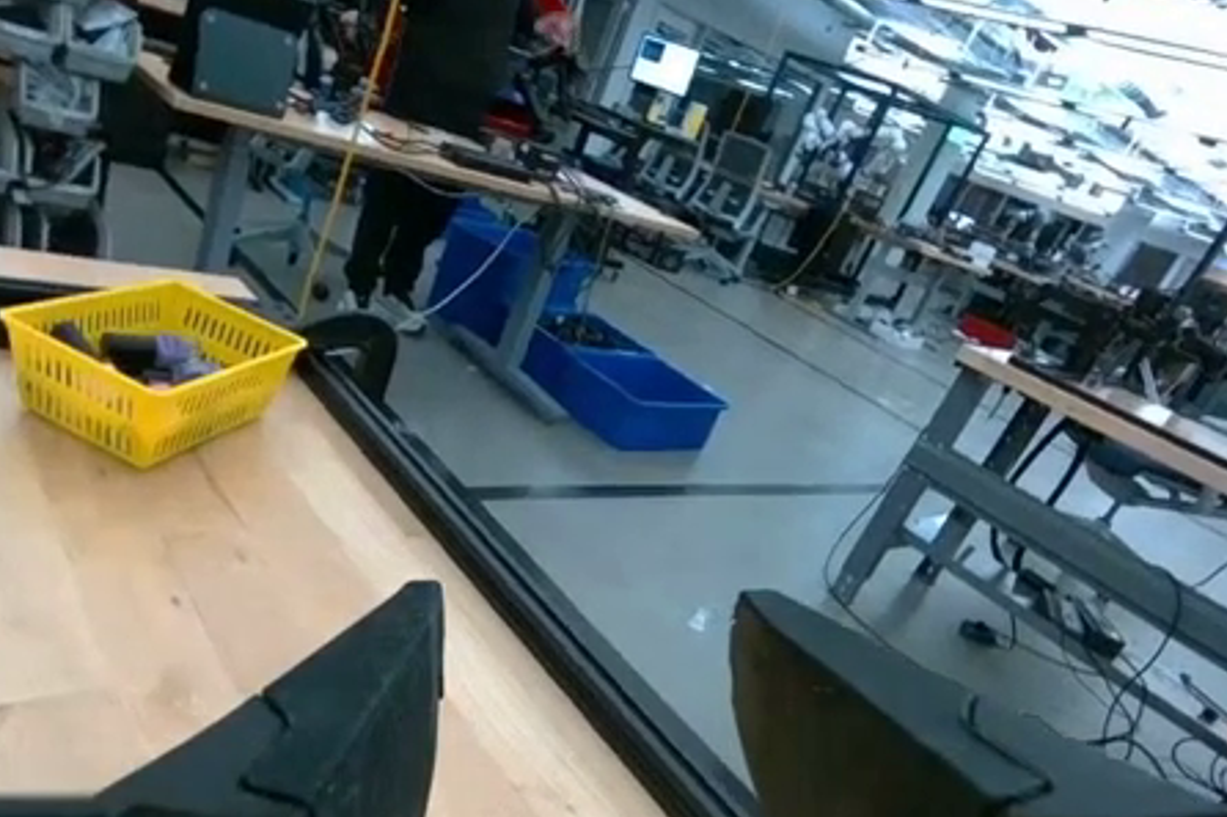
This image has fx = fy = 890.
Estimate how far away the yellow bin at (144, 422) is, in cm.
52.2
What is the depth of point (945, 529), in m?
2.67
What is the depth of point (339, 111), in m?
2.46
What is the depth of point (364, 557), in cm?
49.6
